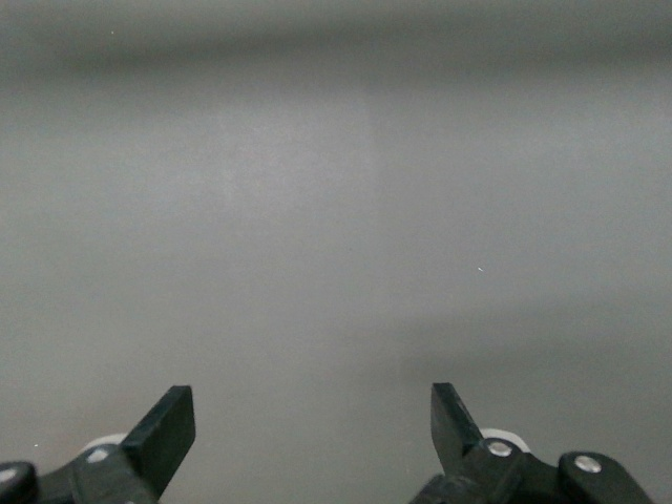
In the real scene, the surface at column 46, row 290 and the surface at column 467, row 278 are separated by 63cm, point to point.
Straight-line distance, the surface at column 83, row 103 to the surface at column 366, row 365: 56cm.
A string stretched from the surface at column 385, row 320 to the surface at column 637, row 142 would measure 44cm.
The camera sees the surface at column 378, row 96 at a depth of 58cm.
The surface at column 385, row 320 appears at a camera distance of 60cm.
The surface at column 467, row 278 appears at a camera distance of 59cm.
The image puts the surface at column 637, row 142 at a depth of 58cm.
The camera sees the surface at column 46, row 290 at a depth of 60cm.
